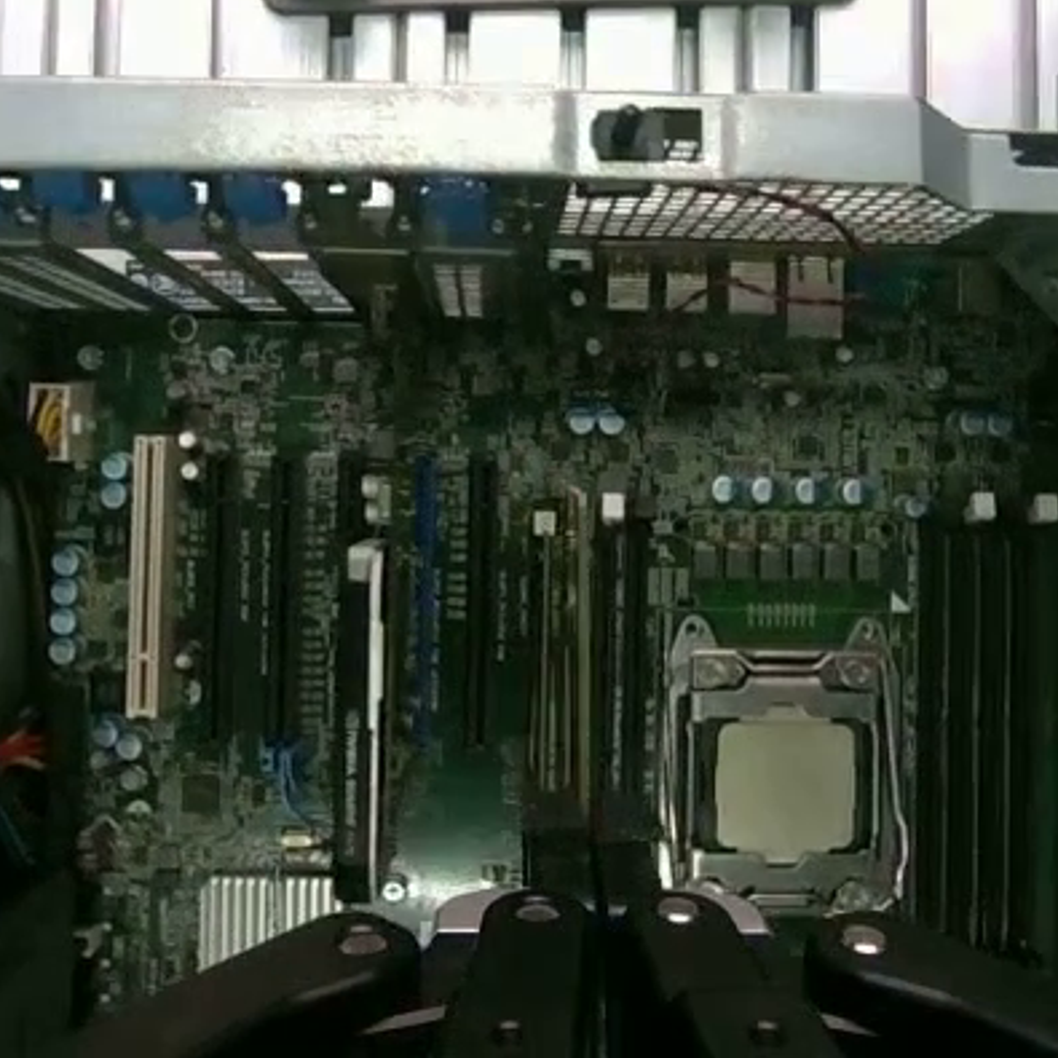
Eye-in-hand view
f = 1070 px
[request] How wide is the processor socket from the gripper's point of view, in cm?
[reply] Just about 7.2 cm.
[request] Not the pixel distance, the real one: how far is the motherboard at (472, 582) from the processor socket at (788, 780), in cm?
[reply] Best guess: 11.6 cm.
